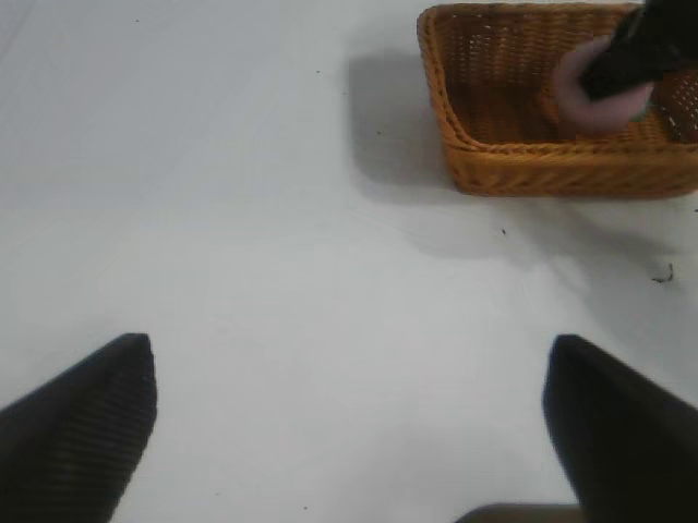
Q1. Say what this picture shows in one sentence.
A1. A brown woven basket with a blurry pinkish object in or above it sits at the upper right of a white surface, with dark gripper parts at the lower corners.

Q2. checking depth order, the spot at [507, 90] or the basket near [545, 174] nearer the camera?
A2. basket near [545, 174]

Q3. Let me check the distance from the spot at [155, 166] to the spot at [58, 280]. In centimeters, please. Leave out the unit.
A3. 11.2

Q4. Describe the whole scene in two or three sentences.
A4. A mostly bare white surface fills the view, with a brown woven basket at the upper right casting a soft shadow. A dark, blurry shape reaches in from the right edge over a pinkish object at the basket. Dark, out-of-focus gripper parts show at the lower left and lower right, and a few small dark specks lie on the surface.

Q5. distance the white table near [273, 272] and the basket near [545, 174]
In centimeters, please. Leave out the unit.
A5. 20.5

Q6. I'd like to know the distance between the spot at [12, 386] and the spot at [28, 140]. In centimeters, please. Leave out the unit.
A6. 20.5

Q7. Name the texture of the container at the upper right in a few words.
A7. Woven, like wicker

